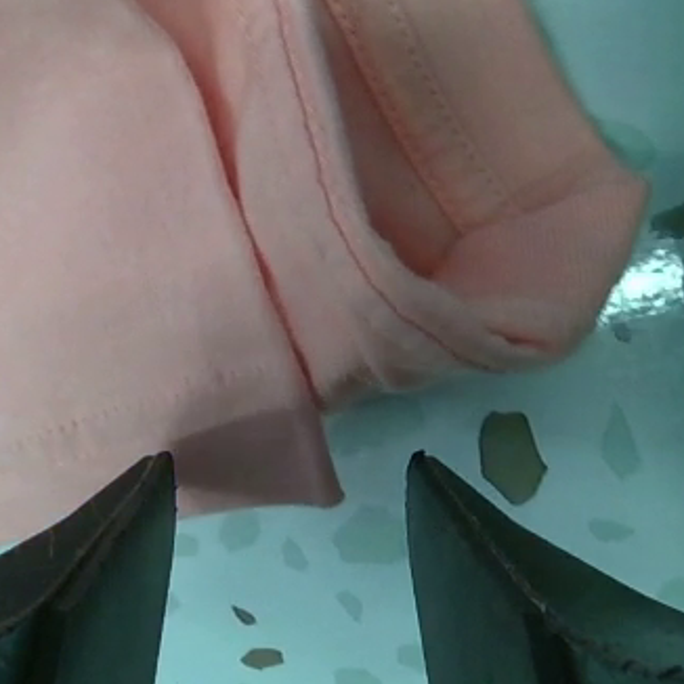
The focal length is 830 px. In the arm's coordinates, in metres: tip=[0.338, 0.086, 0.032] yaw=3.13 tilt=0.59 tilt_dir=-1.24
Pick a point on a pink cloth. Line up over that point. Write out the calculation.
Pink cloth: pixel (24, 181)
Where the gripper would land: (294, 465)
Gap right in the image ≈ -0.049 m
Gap up in the image ≈ 0.051 m
Image right, in the arm's axes = (cos(yaw), sin(yaw)) = (cos(3.13), sin(3.13)) = (-1.000, 0.012)
Image up, in the arm's axes = (-sin(yaw), cos(yaw)) = (-0.012, -1.000)
Move = gap right × image right + gap up × image up = -0.049 × (-1.000, 0.012) + 0.051 × (-0.012, -1.000) = (0.048, -0.052) m
Target = tip + move = (0.338, 0.086) + (0.048, -0.052) = (0.386, 0.034) m
Distance to move = √(0.048² + (-0.052)²) = 0.071 m
Already lined up (within 0.02 m)? 0.071 ≥ 0.02, so no
